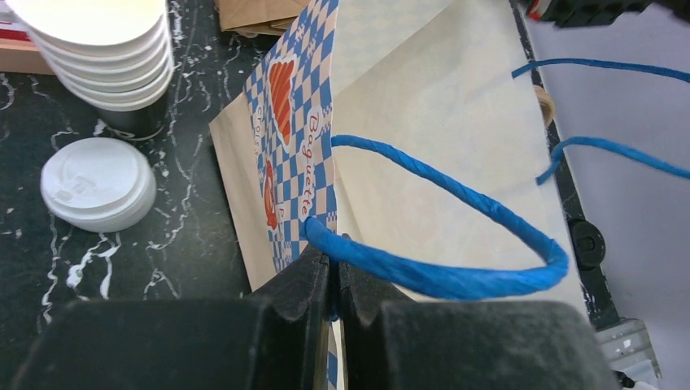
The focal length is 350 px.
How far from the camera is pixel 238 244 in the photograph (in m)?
0.399

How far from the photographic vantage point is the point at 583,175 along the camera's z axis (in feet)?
2.105

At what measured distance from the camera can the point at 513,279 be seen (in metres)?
0.065

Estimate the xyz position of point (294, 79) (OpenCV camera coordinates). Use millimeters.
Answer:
(-15, -42, 124)

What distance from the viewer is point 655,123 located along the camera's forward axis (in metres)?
0.548

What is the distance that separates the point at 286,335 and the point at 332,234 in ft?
0.214

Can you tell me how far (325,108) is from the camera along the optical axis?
0.338ft

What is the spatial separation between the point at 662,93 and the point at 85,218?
78.4 cm

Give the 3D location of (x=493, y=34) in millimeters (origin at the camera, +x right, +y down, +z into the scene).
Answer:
(87, -92, 196)

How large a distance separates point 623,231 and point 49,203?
2.643 ft

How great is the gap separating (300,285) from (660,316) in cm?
74.7

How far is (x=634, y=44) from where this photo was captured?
0.566 metres

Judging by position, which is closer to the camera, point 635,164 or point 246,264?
point 246,264

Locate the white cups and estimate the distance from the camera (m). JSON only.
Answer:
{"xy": [98, 57], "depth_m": 0.225}

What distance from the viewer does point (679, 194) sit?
52.3 centimetres

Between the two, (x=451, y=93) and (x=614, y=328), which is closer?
(x=451, y=93)

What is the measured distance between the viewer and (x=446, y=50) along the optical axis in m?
0.201

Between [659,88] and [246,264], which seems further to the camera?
[659,88]
